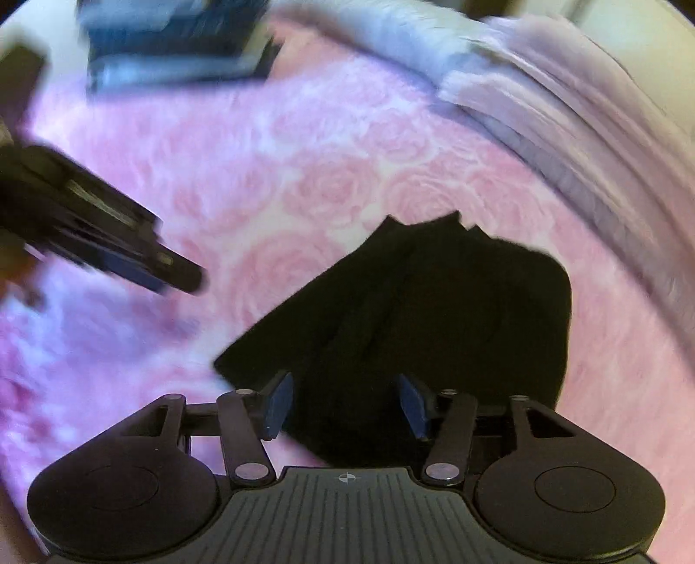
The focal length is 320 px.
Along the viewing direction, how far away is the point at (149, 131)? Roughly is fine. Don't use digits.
Thirty-three centimetres.
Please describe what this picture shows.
A robotic gripper faces a piece of black fabric lying on a pink rose-patterned bedspread, with a stack of dark and blue folded fabric behind it and part of another dark device at the left.
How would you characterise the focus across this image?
The gripper at the bottom edge appears fairly sharp, while the background is noticeably blurred.
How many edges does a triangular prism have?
A triangular prism has nine edges.
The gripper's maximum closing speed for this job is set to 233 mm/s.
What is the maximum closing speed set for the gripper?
233 mm/s.
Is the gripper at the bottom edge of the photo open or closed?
It is open.
